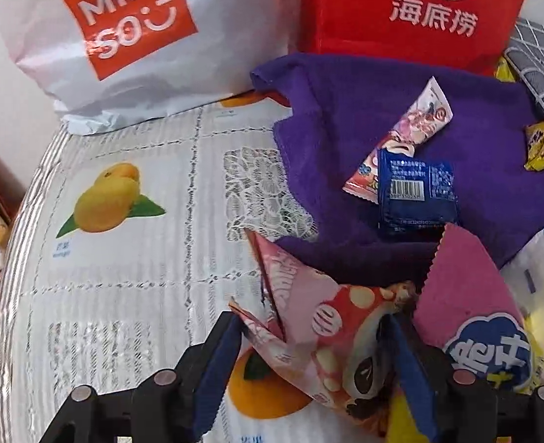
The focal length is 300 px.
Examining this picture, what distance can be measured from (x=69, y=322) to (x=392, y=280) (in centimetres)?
18.7

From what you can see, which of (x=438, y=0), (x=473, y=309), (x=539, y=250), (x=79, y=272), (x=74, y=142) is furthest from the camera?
(x=74, y=142)

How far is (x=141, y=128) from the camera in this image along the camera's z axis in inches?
9.78

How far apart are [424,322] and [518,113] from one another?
320mm

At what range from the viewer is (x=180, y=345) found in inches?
5.64

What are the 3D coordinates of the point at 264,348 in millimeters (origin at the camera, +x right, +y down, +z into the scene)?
(-4, 48, 108)

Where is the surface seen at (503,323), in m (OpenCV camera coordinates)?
(0.077, 0.034, 0.075)

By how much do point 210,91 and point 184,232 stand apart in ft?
0.46

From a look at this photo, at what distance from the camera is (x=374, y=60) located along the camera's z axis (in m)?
0.24

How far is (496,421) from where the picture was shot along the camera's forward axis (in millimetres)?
45

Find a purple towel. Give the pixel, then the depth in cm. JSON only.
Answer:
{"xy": [499, 169], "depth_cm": 20.4}

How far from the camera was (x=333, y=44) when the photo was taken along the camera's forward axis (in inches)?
9.68

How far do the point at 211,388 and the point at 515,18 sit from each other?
403 mm

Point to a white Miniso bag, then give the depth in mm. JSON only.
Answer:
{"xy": [123, 17], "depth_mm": 168}

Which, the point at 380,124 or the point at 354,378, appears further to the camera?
the point at 380,124

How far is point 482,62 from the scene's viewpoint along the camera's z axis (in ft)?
0.80

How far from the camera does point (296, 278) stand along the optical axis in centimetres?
10.9

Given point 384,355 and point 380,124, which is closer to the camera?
point 384,355

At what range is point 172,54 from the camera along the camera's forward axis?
0.656ft

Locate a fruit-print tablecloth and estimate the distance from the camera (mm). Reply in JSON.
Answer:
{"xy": [123, 283], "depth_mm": 163}
